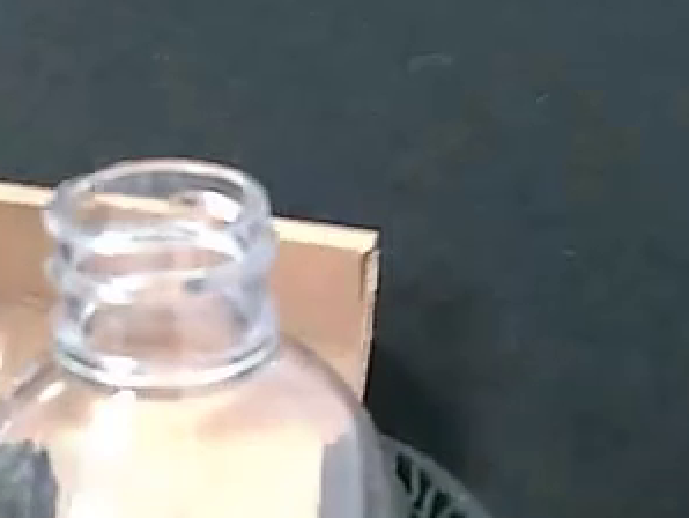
Question: how much behind the spot at (331, 311) is the spot at (378, 45)
Measure in millimetres.
Answer: roughly 72 millimeters

Question: Is the spot at (61, 114) more in the foreground than the spot at (19, 285)? Answer yes or no.
Answer: no

Question: Please report the distance between the lens and the spot at (239, 158). Measure in millimetres.
Answer: roughly 335 millimeters

Question: Say the depth of the spot at (641, 394). Measure in millimetres.
Answer: roughly 289 millimeters

Question: Estimate depth: the spot at (509, 213). Measure in millimetres.
Answer: roughly 321 millimeters

Question: Tell me how far it is between the spot at (378, 45) and the spot at (239, 158). Measure in millimetres.
Answer: roughly 64 millimeters

Question: how far is it the spot at (19, 285) to the spot at (641, 394)
Measure in millimetres.
Answer: roughly 177 millimeters

